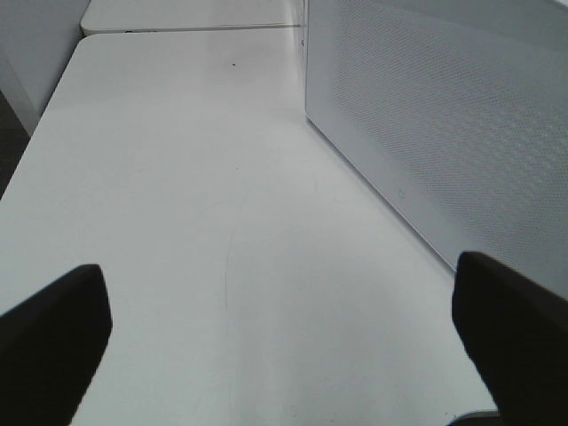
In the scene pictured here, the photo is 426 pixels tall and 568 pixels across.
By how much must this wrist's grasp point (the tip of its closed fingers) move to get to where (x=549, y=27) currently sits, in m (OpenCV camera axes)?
(0.143, -0.121, 0.116)

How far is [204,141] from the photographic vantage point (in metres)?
0.53

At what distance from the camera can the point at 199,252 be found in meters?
0.42

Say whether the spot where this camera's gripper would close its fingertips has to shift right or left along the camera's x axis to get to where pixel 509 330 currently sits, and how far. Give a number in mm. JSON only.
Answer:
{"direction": "right", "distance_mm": 50}

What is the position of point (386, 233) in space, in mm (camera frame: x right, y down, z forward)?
(103, 40, 435)

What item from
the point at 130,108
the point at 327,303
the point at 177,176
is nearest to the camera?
the point at 327,303

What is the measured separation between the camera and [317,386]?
341 millimetres

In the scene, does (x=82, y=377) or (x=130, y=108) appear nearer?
(x=82, y=377)

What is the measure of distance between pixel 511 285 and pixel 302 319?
0.30 meters

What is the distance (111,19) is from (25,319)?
74.3 centimetres

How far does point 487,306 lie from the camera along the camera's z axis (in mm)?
105

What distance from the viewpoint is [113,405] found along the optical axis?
336 mm

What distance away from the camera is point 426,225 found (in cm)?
41.1

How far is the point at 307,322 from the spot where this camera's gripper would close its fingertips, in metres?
0.27

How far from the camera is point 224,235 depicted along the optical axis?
438 mm

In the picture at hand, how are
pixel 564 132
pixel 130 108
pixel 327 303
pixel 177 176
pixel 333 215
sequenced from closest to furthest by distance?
pixel 564 132
pixel 327 303
pixel 333 215
pixel 177 176
pixel 130 108

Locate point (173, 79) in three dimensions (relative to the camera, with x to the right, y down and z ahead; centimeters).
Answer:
(-15.2, -16.0, 61.5)

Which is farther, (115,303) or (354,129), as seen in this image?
(354,129)

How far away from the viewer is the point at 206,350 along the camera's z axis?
362 mm

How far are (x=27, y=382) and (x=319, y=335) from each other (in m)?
0.31

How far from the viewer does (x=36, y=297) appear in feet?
0.32

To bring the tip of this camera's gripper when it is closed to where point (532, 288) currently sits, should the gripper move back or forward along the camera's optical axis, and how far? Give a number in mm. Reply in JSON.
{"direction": "back", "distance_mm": 24}

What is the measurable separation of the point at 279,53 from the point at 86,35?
0.32 meters

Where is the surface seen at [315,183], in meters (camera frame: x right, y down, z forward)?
(0.037, -0.011, 0.481)

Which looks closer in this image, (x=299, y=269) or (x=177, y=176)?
(x=299, y=269)

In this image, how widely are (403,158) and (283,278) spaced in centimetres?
15.5

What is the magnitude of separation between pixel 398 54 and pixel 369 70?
4.4 centimetres
